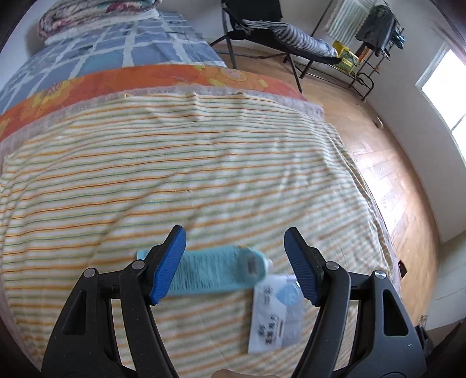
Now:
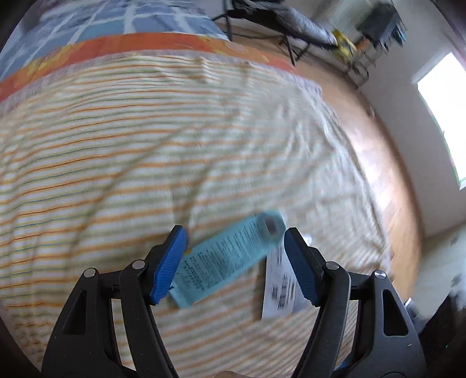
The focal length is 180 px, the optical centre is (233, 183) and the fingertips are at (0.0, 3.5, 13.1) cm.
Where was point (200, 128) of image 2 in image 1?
[188, 173]
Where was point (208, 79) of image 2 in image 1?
[199, 117]
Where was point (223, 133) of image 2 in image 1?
[212, 176]
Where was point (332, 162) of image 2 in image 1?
[333, 191]
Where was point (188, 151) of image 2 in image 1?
[176, 198]
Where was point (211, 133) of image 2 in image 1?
[199, 177]
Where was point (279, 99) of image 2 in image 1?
[275, 129]
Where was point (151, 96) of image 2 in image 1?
[142, 141]
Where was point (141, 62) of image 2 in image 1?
[133, 103]
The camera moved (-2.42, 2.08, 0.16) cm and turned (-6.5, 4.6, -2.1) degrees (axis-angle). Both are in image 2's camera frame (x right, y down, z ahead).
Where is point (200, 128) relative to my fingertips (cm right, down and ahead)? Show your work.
Same point in image 1: (188, 173)
Lens distortion: small
Without the rotation = (188, 173) rotated by (6.5, -4.6, 2.1) degrees = (172, 150)
Parallax in x = 172 − 200 = -28 px
Pixels from centre = 172 − 233 = -61 px
Depth = (focal length × move right − pixels from centre × move ahead) ÷ parallax = (180 × (-2.42) − (-61) × 0.16) ÷ (-28) = (-435.6 − (-9.76)) ÷ (-28) = -425.84 ÷ (-28) = 15.2 cm
Right of the camera ≈ -2.9 cm
Down from the camera ≈ -4.9 cm
Offset = (right, down, depth) − fingertips = (-2.9, -4.9, 15.2) − (0.0, 3.5, 13.1) = (-2.9, -8.4, 2.1) cm
Between the fingers? no
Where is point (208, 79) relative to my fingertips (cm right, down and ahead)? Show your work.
Same point in image 1: (199, 117)
Lens distortion: large, but it has little effect on this depth
Without the rotation = (199, 117) rotated by (6.5, -4.6, 2.1) degrees = (185, 90)
Parallax in x = 185 − 208 = -23 px
Pixels from centre = 185 − 233 = -48 px
Depth = (focal length × move right − pixels from centre × move ahead) ÷ parallax = (180 × (-2.42) − (-48) × 0.16) ÷ (-23) = (-435.6 − (-7.68)) ÷ (-23) = -427.92 ÷ (-23) = 18.6 cm
Right of the camera ≈ -3.0 cm
Down from the camera ≈ -12.3 cm
Offset = (right, down, depth) − fingertips = (-3.0, -12.3, 18.6) − (0.0, 3.5, 13.1) = (-3.0, -15.8, 5.5) cm
Between the fingers? no
